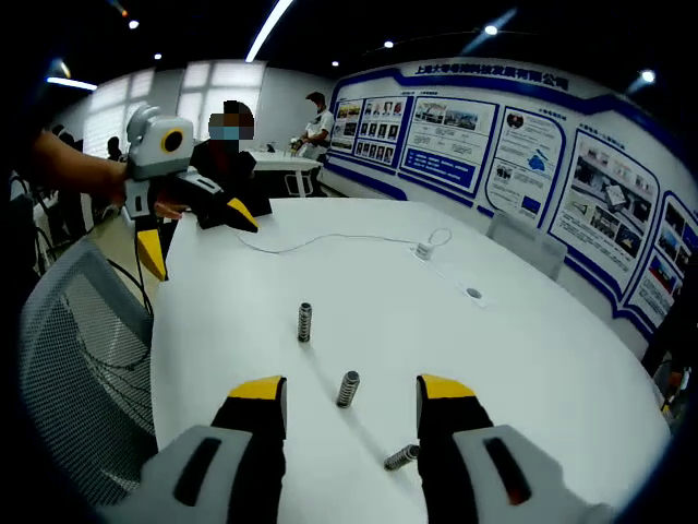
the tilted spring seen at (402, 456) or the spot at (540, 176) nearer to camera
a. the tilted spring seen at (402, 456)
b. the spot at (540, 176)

a.

